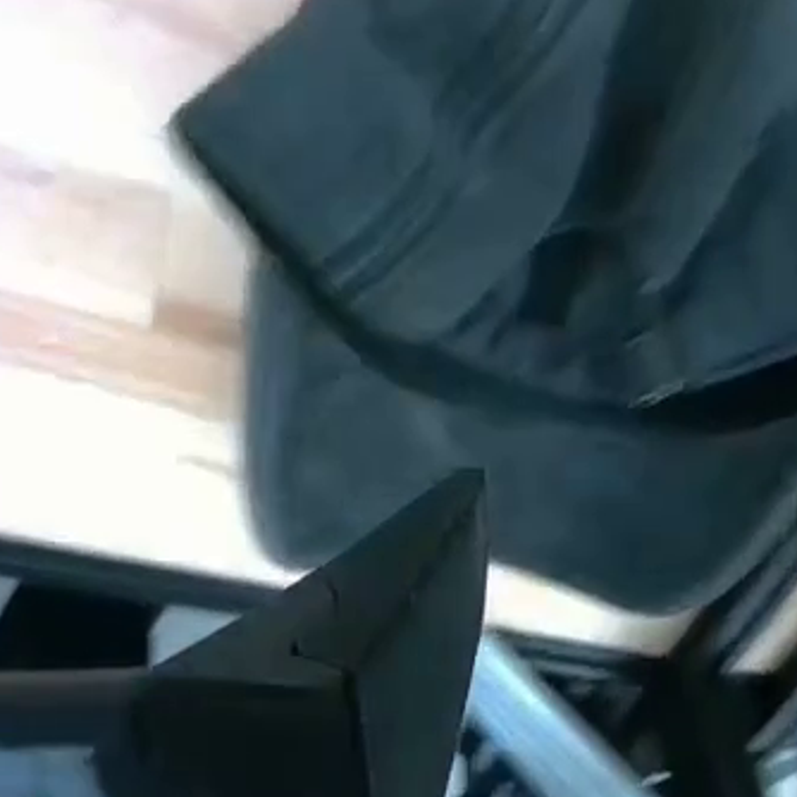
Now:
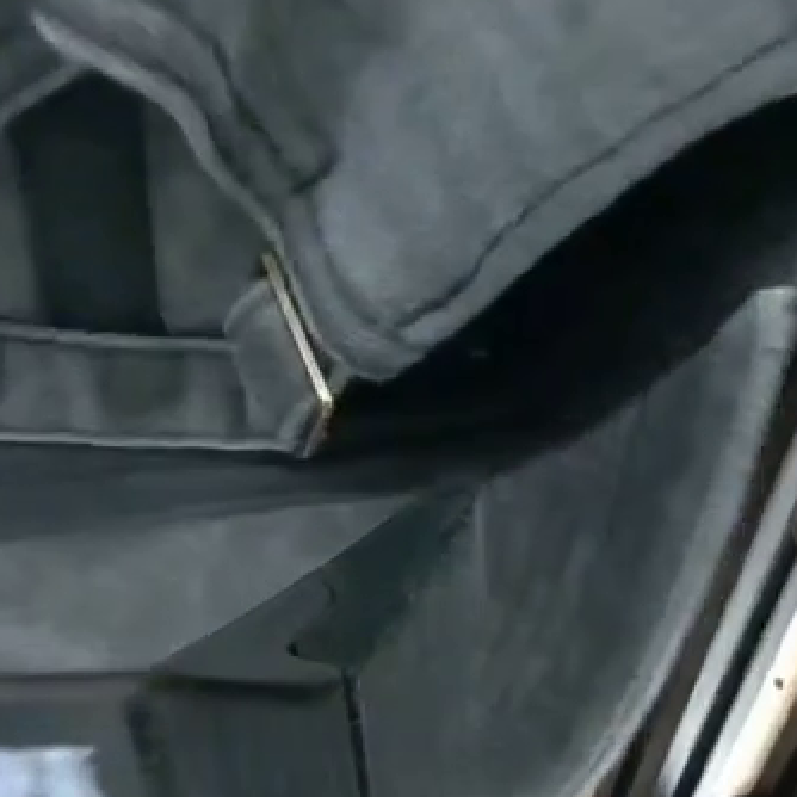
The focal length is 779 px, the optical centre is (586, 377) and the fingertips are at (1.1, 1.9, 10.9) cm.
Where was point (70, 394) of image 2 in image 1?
[522, 358]
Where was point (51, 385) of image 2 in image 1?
[517, 350]
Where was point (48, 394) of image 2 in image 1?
[514, 355]
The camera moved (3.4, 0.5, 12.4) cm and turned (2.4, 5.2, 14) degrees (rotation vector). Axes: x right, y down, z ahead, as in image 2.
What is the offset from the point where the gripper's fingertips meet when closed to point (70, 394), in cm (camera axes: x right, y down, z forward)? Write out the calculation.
Match in image 1: (522, 358)
Lens distortion: small
Corrected for the turn = (522, 358) rotated by (-2.4, -5.2, -14) degrees = (452, 415)
Parallax in x = 452 - 70 = 382 px
Pixels from centre = 452 - 586 = -134 px
Depth = (focal length * move right - pixels from centre * move ahead) / parallax = (779 * 3.4 - (-134) * 12.4) / 382 = (2648.6 - (-1661.6)) / 382 = 4310.2 / 382 = 11.3 cm
Right of the camera = (x - centre x) * depth / focal length = (70 - 586) * 11.3 / 779 = -7.5 cm
Down from the camera = (y - centre y) * depth / focal length = (394 - 377) * 11.3 / 779 = 0.2 cm
From the fingertips = (right, down, depth) - fingertips = (-7.5, 0.2, 11.3) - (1.1, 1.9, 10.9) = (-8.6, -1.7, 0.4) cm
Between the fingers? no
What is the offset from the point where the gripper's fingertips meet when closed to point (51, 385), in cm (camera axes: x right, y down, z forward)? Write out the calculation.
Match in image 1: (517, 350)
Lens distortion: small
Corrected for the turn = (517, 350) rotated by (-2.4, -5.2, -14) degrees = (445, 409)
Parallax in x = 445 - 51 = 394 px
Pixels from centre = 445 - 586 = -141 px
Depth = (focal length * move right - pixels from centre * move ahead) / parallax = (779 * 3.4 - (-141) * 12.4) / 394 = (2648.6 - (-1748.4)) / 394 = 4397 / 394 = 11.2 cm
Right of the camera = (x - centre x) * depth / focal length = (51 - 586) * 11.2 / 779 = -7.7 cm
Down from the camera = (y - centre y) * depth / focal length = (385 - 377) * 11.2 / 779 = 0.1 cm
From the fingertips = (right, down, depth) - fingertips = (-7.7, 0.1, 11.2) - (1.1, 1.9, 10.9) = (-8.8, -1.8, 0.3) cm
Between the fingers? no
